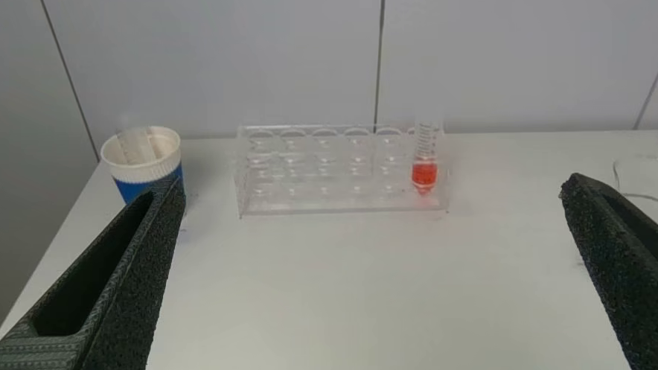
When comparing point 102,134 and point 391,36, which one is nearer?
point 391,36

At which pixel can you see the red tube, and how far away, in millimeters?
(424, 174), 533 millimeters

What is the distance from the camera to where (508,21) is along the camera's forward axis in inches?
24.29

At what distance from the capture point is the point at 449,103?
0.687 m

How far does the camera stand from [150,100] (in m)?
0.663

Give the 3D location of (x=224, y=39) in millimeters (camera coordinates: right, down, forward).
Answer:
(-132, -183, 615)

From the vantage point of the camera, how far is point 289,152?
59.9 cm

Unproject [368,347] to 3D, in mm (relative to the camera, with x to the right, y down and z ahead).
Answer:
(35, 142, 414)

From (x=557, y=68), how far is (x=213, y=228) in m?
0.508

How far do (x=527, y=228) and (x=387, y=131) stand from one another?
24.3cm

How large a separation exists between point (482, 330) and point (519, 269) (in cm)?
9.2

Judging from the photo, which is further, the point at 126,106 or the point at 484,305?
the point at 126,106

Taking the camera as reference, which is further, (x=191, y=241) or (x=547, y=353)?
(x=191, y=241)

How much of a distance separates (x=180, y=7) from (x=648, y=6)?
0.592 metres

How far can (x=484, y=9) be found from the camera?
606 mm

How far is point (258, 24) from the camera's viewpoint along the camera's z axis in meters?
0.605

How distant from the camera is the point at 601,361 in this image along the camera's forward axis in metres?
0.399

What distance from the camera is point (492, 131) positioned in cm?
71.8
